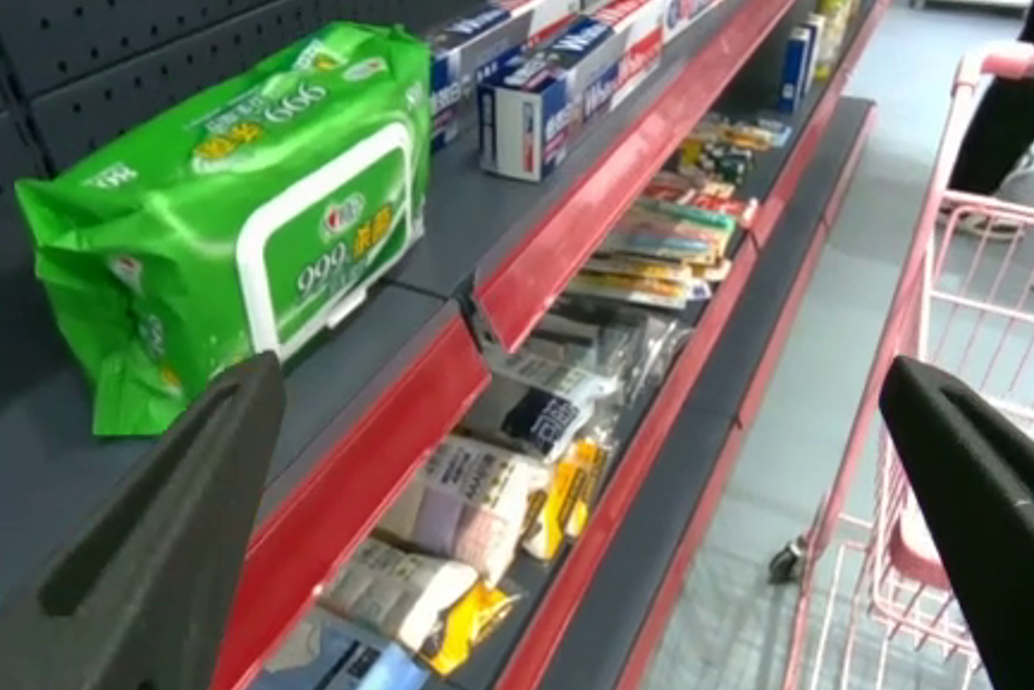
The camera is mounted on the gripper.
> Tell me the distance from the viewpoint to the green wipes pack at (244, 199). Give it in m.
0.298 m, roughly.
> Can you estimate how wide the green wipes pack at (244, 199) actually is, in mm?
About 113 mm.
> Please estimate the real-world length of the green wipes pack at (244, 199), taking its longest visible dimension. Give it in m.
My estimate is 0.188 m.
